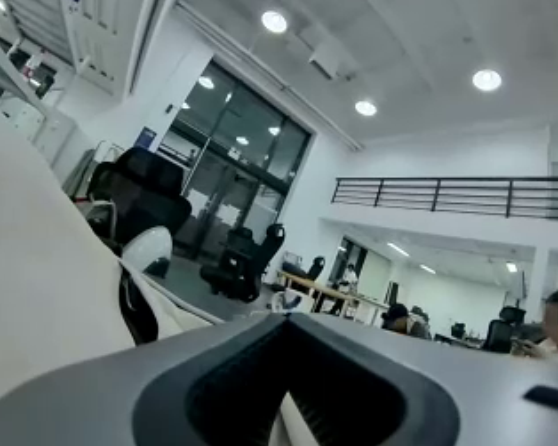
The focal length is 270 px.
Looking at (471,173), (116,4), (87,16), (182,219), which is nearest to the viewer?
(182,219)

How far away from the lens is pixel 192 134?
552.8cm

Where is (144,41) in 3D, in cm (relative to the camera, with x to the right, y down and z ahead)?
(-171.1, -222.2, 268.2)

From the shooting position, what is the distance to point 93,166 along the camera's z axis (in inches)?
166.30

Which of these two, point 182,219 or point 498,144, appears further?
point 498,144

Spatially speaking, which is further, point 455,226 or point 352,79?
point 352,79

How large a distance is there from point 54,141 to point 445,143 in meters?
8.162

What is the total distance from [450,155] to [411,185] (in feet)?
3.769

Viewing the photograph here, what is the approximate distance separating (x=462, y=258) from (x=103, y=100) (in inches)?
330.08

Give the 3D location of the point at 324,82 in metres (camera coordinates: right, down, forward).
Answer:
(1.183, -3.624, 6.273)

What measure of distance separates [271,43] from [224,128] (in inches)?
93.82

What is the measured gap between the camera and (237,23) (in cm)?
508.2

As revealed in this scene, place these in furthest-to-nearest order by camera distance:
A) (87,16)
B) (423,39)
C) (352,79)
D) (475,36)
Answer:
(352,79)
(423,39)
(475,36)
(87,16)

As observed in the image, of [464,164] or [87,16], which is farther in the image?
[464,164]

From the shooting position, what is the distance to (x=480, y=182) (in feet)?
15.004

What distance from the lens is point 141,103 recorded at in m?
4.610

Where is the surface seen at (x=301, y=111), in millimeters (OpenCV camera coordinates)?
(587, -2946, 6625)

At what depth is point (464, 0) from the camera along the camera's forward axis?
303.6 cm

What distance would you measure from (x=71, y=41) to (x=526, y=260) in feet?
22.089

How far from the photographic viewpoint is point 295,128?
6971 mm

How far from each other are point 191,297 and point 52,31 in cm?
188.6

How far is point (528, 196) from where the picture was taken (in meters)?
3.746

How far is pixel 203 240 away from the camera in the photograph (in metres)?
5.955
